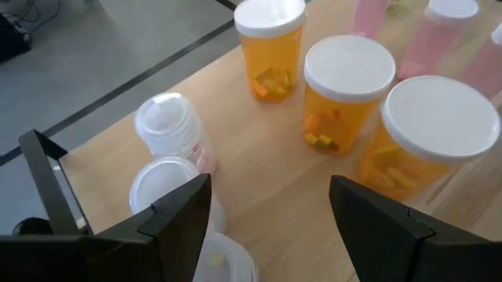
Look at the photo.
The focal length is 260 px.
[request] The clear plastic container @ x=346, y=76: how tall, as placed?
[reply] 6.8 centimetres.
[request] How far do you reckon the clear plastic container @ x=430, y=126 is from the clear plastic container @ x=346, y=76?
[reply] 4.3 centimetres.
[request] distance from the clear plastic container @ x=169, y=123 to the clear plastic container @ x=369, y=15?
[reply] 17.5 centimetres.
